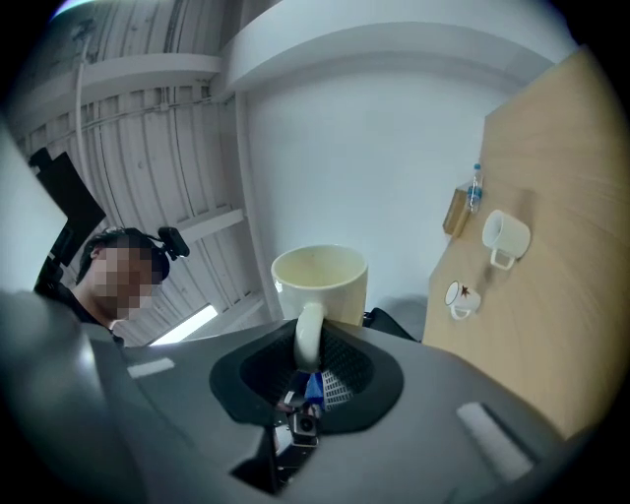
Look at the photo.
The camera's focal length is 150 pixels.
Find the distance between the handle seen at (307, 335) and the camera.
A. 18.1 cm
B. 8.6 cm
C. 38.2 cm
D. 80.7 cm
B
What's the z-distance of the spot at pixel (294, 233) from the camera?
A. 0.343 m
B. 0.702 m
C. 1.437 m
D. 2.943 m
C
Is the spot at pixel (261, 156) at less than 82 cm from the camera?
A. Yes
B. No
B
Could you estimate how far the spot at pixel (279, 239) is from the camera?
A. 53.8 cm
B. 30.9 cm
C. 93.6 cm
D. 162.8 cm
D
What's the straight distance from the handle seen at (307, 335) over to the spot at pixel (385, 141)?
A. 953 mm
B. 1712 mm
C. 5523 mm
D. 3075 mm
A
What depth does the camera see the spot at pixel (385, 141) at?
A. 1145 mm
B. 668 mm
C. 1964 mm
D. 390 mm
B
